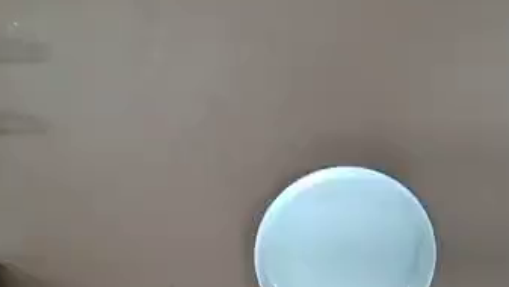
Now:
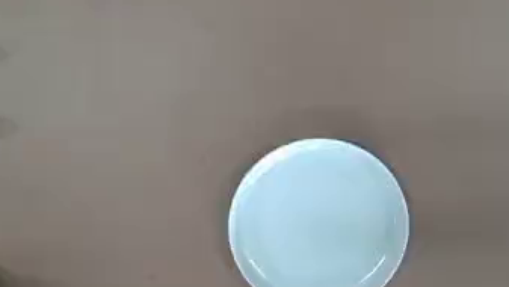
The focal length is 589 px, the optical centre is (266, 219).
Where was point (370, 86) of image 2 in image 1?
[411, 119]
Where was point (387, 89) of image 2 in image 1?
[427, 123]
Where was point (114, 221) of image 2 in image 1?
[140, 230]
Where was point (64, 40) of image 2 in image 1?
[108, 44]
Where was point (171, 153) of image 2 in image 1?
[204, 167]
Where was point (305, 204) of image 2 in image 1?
[335, 230]
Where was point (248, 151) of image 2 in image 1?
[282, 172]
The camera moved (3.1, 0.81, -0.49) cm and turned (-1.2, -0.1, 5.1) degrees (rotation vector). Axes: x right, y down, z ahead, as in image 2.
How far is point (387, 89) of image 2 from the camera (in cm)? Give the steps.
In image 1: (427, 123)
Lens distortion: small
Without the rotation = (427, 123) rotated by (1.2, 0.1, -5.1) degrees = (419, 96)
Parallax in x = 419 - 387 = 32 px
Pixels from centre = 419 - 266 = 153 px
Depth = (focal length * move right - pixels from centre * move ahead) / parallax = (589 * 3.1 - 153 * (-0.49)) / 32 = (1825.9 - (-74.97)) / 32 = 1900.87 / 32 = 59.4 cm
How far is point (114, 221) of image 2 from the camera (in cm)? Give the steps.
In image 1: (140, 230)
Lens distortion: small
Without the rotation = (140, 230) rotated by (1.2, 0.1, -5.1) degrees = (142, 229)
Parallax in x = 142 - 114 = 28 px
Pixels from centre = 142 - 266 = -124 px
Depth = (focal length * move right - pixels from centre * move ahead) / parallax = (589 * 3.1 - (-124) * (-0.49)) / 28 = (1825.9 - 60.76) / 28 = 1765.14 / 28 = 63.0 cm
